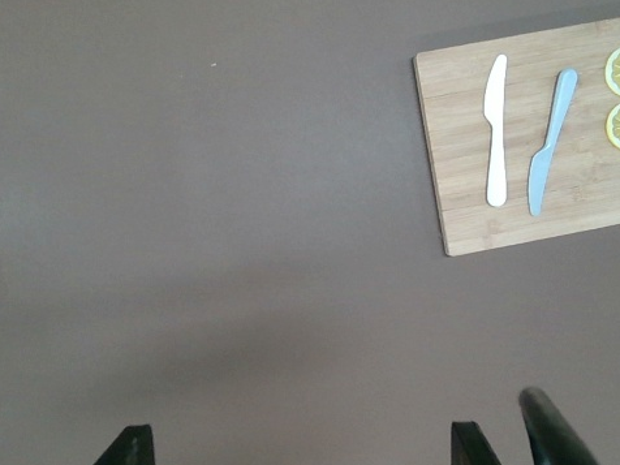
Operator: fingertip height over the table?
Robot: The fingertips are 43.9 centimetres off the table.
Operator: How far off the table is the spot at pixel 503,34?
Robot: Measured up from the table, the spot at pixel 503,34 is at 0.0 centimetres.
